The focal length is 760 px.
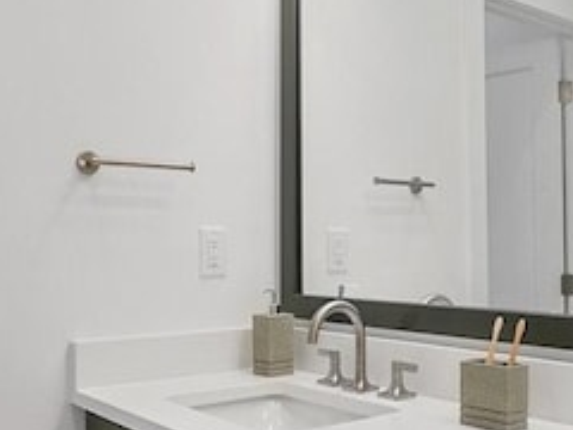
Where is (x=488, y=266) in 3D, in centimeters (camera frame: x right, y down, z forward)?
(42, 11, 155)

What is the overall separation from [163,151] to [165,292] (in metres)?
0.34

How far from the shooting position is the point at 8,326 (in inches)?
65.1

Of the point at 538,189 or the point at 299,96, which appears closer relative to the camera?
the point at 538,189

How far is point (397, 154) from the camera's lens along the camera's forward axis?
183 centimetres

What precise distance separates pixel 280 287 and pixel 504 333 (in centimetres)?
73

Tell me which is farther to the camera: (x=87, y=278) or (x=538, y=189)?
(x=87, y=278)

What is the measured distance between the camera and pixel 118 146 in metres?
1.81

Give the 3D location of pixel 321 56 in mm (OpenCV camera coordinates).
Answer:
(95, -404, 1996)

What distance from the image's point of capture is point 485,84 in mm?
1597

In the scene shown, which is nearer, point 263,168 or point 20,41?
point 20,41

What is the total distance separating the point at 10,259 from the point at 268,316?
591 mm

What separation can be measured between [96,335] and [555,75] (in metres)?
1.13

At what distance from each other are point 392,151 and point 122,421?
873mm

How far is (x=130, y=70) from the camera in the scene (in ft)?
6.03

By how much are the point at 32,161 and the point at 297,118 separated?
664mm

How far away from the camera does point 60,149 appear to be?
5.71 feet

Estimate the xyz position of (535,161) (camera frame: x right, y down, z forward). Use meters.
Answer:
(0.50, -0.10, 1.48)

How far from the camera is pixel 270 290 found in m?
2.02

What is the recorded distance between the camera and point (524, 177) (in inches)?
58.8

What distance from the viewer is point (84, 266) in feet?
5.75
